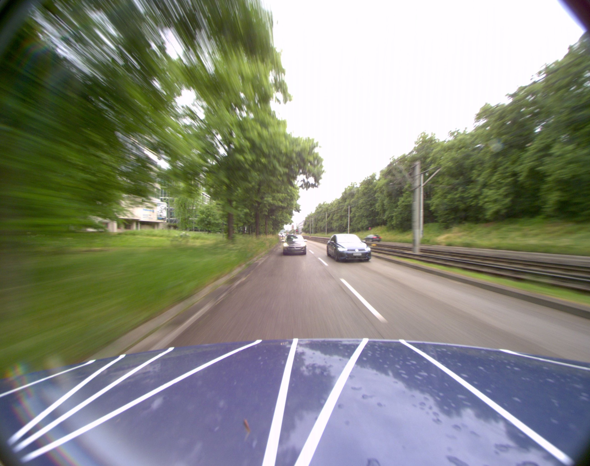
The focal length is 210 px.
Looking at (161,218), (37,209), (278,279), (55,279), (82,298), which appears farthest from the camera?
(161,218)

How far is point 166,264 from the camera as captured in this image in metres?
7.07

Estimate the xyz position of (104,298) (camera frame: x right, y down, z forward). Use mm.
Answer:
(-2607, 860, 2811)

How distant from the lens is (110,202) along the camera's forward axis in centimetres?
562

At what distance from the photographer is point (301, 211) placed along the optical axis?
31.1m

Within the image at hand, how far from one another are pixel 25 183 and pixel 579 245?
26.9 meters

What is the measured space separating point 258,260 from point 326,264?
3815mm

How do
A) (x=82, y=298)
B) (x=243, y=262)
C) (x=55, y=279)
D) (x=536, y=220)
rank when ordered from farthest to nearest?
1. (x=536, y=220)
2. (x=243, y=262)
3. (x=55, y=279)
4. (x=82, y=298)

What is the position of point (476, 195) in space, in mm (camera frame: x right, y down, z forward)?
(22822, -5041, 26165)

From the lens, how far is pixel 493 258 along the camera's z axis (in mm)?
13196

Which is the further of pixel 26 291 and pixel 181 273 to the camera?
pixel 181 273

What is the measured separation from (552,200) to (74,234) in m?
29.6

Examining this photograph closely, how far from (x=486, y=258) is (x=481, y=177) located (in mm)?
21076

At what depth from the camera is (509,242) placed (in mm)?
19660

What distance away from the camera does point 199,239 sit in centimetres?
3056

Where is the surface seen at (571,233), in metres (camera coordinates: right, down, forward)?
(22.90, -0.17, 17.22)

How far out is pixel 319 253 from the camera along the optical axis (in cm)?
1633

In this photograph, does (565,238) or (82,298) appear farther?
(565,238)

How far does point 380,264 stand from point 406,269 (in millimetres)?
1564

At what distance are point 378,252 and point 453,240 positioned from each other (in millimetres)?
18152

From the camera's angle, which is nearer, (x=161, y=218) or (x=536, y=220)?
(x=536, y=220)

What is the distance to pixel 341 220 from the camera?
262ft

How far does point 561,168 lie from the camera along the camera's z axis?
1711 cm
